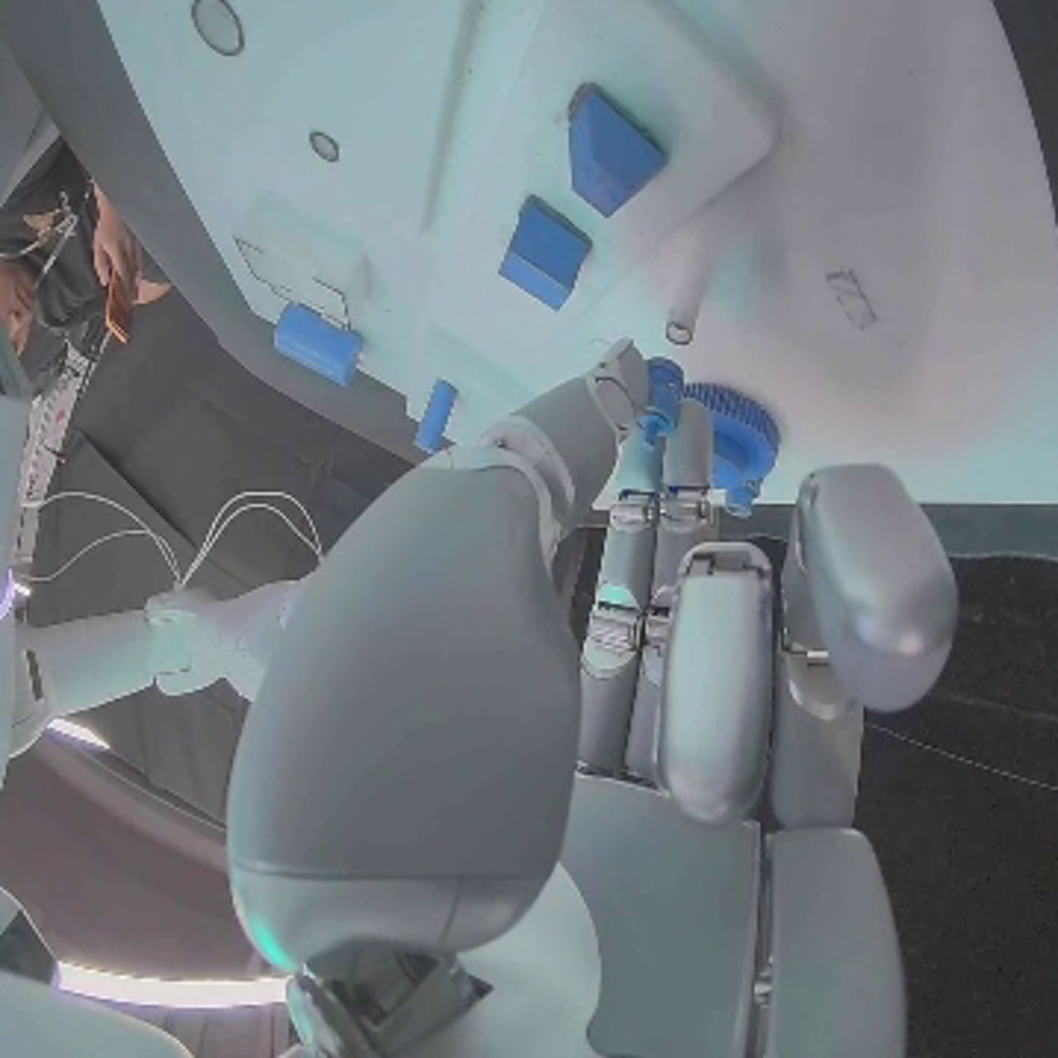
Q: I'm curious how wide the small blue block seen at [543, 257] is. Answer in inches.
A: roughly 0.8 in
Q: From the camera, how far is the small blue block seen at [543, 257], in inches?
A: roughly 4.1 in
